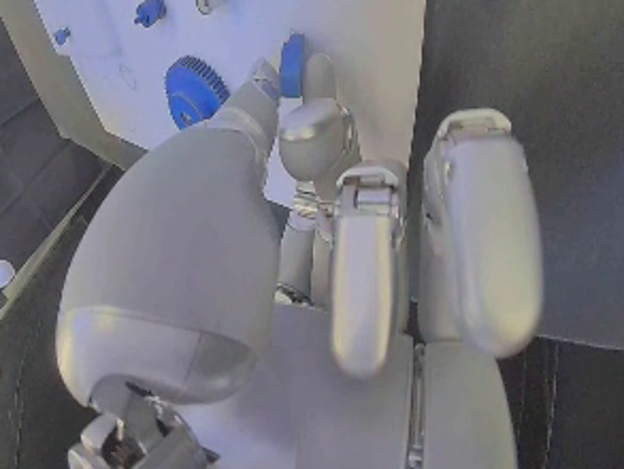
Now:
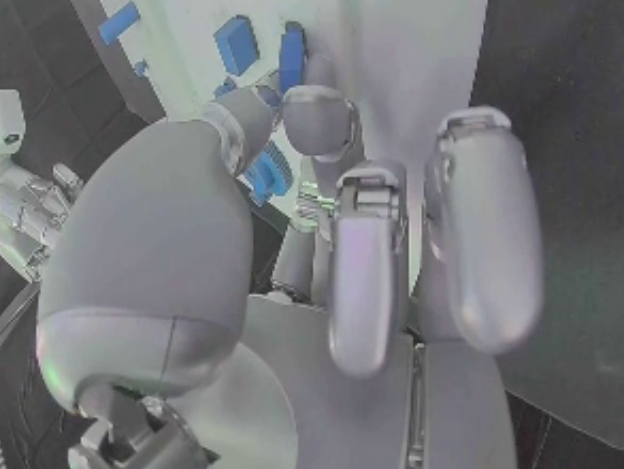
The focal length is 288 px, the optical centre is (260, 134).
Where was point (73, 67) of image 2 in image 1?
[5, 104]
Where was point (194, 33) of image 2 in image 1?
out of view
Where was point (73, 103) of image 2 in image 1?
[5, 144]
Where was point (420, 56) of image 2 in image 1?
out of view
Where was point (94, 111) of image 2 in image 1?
[28, 154]
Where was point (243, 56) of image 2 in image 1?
out of view
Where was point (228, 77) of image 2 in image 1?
out of view
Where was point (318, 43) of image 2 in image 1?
out of view
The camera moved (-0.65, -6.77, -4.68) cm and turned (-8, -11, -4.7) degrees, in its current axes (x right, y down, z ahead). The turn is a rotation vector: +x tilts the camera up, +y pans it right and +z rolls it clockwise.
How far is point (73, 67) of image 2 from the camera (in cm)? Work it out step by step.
In image 1: (5, 104)
Lens distortion: too large to triangulate
Estimated depth ~ 98.9 cm
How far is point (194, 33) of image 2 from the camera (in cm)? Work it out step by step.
In image 1: out of view, so can't triangulate
Estimated depth ~ 21.2 cm
